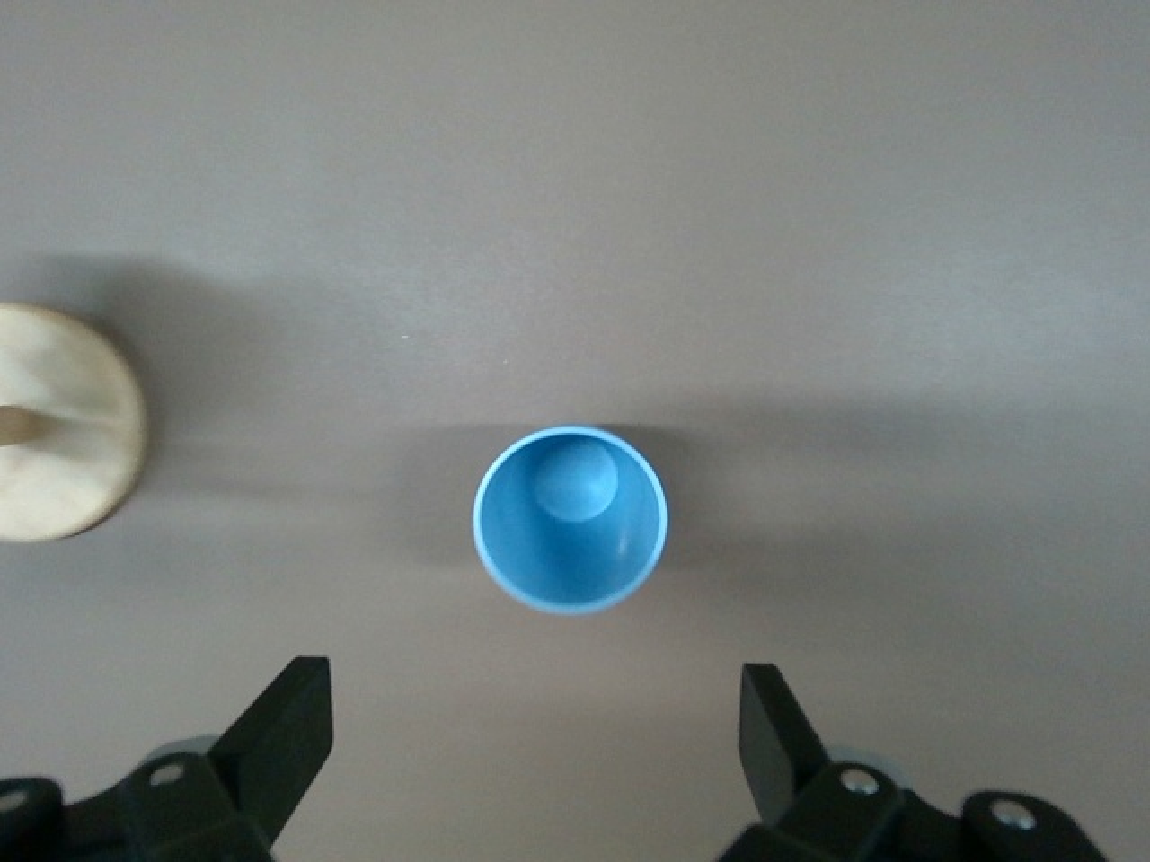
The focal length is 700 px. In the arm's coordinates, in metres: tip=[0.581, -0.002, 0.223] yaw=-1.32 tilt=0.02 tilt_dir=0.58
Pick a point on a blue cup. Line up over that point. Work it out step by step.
Blue cup: pixel (568, 519)
Where the gripper would land: (565, 525)
Offset right in the image: about 0.001 m
Offset up in the image: about 0.002 m
Image right, in the arm's axes = (cos(yaw), sin(yaw)) = (cos(-1.32), sin(-1.32)) = (0.248, -0.969)
Image up, in the arm's axes = (-sin(yaw), cos(yaw)) = (0.969, 0.248)
Move = offset right * image right + offset up * image up = 0.001 * (0.248, -0.969) + 0.002 * (0.969, 0.248) = (0.002, 0.000) m
Goal = tip + move = (0.581, -0.002) + (0.002, 0.000) = (0.583, -0.002) m
Distance to move = sqrt(0.002^2 + 0.000^2) = 0.002 m
Lined up already (within 0.02 m)? 0.002 < 0.02, so yes
